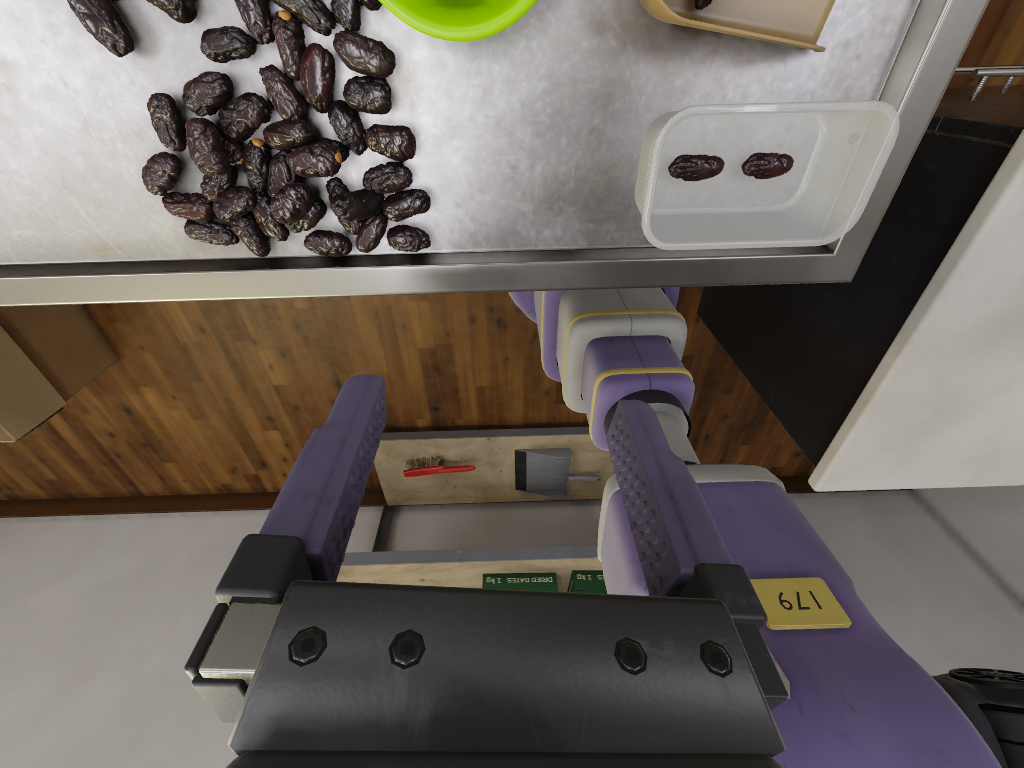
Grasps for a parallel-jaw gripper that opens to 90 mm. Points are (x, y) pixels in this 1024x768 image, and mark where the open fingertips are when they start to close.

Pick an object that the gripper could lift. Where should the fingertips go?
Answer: [[685, 191], [697, 137]]

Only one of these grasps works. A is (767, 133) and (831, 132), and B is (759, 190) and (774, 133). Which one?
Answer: B

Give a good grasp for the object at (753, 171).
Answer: [[754, 187], [768, 136]]

